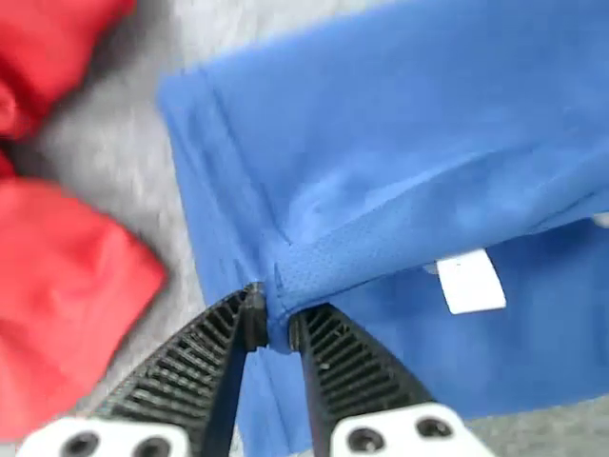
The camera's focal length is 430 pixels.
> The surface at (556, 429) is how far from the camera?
178 millimetres
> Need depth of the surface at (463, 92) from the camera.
158 millimetres
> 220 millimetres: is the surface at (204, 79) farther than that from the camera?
No
